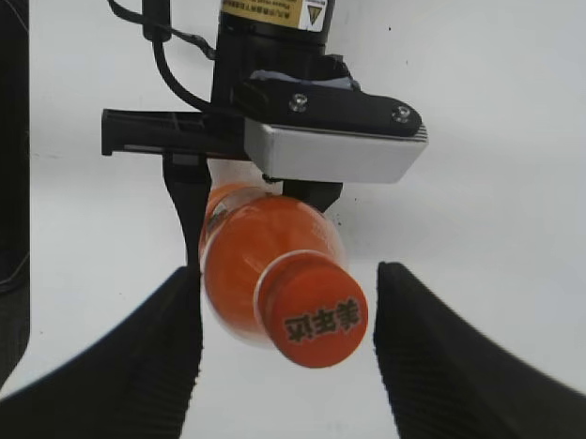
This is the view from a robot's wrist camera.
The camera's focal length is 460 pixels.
less depth (point (402,181) vs point (309,238)) - point (309,238)
estimated depth of the cap @ (314,318) - 6.2 inches
depth to point (401,39) - 16.6 inches
